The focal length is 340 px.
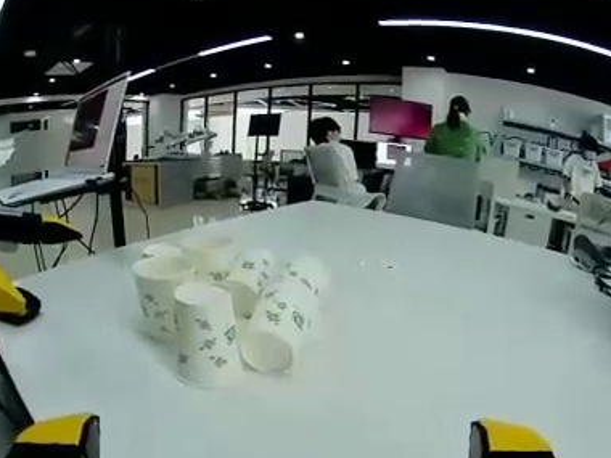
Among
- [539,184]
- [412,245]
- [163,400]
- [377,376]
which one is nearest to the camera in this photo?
[163,400]

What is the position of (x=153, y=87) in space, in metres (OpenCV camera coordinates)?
(-2.437, -2.394, 4.851)

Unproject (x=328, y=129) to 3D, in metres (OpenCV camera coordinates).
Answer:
(0.179, -0.747, 2.463)

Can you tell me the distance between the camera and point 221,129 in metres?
5.256

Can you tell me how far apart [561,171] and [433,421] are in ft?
16.884

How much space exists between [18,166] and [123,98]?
538.3 cm

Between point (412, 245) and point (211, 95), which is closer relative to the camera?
point (412, 245)

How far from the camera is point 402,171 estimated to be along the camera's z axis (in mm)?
1700

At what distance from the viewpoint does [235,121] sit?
16.931 ft

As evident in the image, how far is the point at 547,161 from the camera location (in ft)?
12.772

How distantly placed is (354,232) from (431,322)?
0.501 metres

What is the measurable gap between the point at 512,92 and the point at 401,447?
5.369 m

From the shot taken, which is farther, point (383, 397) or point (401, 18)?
point (401, 18)

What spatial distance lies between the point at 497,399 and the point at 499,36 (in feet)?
15.297

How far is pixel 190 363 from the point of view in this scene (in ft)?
0.918

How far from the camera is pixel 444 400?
0.277 m

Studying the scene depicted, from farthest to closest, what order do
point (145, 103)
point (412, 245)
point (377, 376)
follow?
point (145, 103) → point (412, 245) → point (377, 376)

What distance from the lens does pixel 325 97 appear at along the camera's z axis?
17.831 ft

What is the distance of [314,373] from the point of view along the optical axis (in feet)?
1.040

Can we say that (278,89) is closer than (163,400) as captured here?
No

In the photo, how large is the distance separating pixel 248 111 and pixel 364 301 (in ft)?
17.516

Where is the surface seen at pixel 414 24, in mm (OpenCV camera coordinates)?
(1237, -2306, 3170)

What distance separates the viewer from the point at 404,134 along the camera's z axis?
294.7 cm
